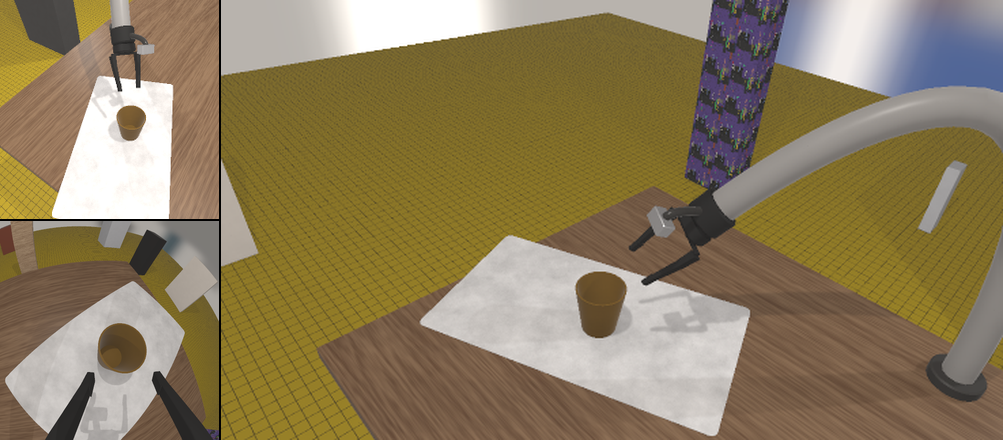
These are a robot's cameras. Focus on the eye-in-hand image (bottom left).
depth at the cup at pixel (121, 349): 270 mm
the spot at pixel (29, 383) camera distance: 188 mm
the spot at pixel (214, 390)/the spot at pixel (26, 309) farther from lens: the spot at pixel (214, 390)
